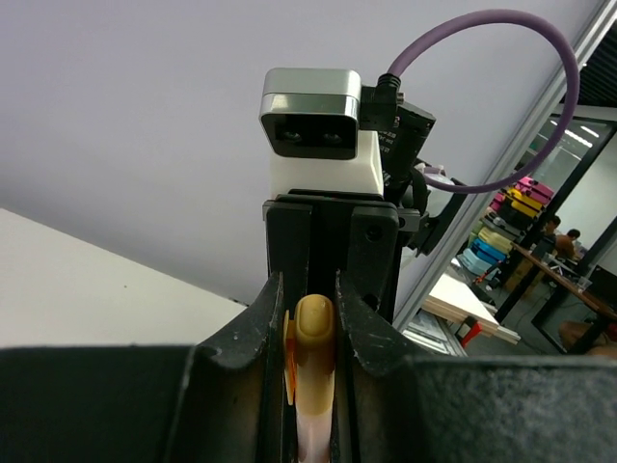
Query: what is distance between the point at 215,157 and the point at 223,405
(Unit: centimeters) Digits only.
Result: 74.6
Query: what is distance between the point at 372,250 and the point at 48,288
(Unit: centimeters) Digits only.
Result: 62.2
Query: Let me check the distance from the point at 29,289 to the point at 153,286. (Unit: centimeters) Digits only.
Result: 19.7
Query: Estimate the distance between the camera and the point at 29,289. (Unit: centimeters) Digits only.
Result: 57.4
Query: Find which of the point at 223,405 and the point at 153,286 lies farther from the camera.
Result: point at 153,286
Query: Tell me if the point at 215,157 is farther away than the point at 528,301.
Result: No.
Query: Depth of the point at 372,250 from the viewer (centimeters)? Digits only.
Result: 17.0
